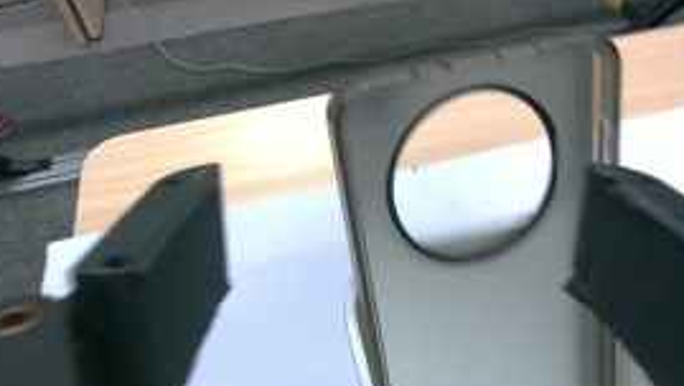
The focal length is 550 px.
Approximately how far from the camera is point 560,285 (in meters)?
0.17

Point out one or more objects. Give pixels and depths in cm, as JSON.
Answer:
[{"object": "grey phone case", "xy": [481, 275], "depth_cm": 16.3}]

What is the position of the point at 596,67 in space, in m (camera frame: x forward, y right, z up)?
(0.145, 0.069, 0.034)

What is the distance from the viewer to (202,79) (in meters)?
1.43

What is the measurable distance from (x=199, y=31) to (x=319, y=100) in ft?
4.28

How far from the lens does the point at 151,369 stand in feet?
0.24

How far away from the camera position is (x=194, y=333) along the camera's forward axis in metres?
0.09

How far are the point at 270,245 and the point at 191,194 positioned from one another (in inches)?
7.88

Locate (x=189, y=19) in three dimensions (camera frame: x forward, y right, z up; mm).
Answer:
(1611, -450, 515)

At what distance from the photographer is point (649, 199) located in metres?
0.08

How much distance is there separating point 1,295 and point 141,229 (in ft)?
3.92

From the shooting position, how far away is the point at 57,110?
1.40m

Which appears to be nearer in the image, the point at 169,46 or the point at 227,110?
the point at 227,110

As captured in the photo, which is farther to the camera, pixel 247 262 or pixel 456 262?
pixel 247 262

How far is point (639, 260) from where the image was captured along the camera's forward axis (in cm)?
8.2

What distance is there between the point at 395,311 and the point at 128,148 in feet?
0.90

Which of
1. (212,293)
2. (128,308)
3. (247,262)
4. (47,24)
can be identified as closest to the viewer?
(128,308)

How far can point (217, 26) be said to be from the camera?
157.4cm
